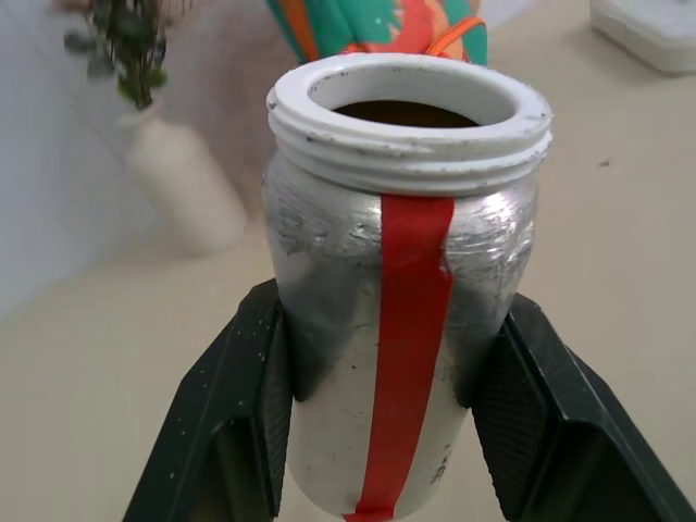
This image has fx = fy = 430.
**I'd like to know which is nearer the camera: the point at (161, 191) or the point at (431, 92).**
point at (431, 92)

**Guess how far the point at (390, 211) is from the lens. Report lengths in inches. Digits only.**
2.2

**How far is the point at (284, 84) from where the picture was taken in inches? Digits only.**
2.6

**The point at (426, 79) vs the point at (609, 32): is the first one farther from the camera? Answer yes or no.**
No.

**Check whether the distance from the camera to the point at (467, 69) is below 4.5 inches. Answer yes or no.**
Yes.

**Measure the straight-line distance from the point at (609, 32) to the point at (431, 92). Report lengths in inches. Digits only.**
18.5

